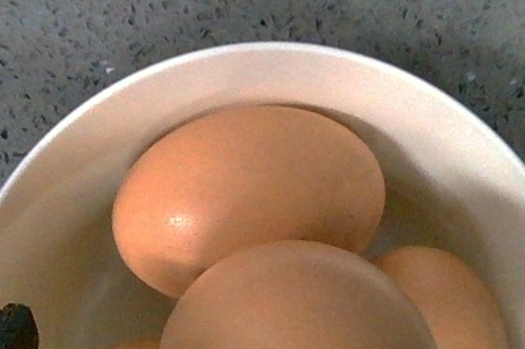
Q: left or right to line up w/ the smooth orange-brown egg near (448, 294)?
A. right
B. left
A: A
Q: my fingertips and the bowl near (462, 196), less than 3 cm apart?
A. No
B. Yes
A: A
Q: how far till the fingertips are even with the smooth orange-brown egg near (448, 294)
A. 7.6 cm
B. 1.8 cm
C. 3.7 cm
A: B
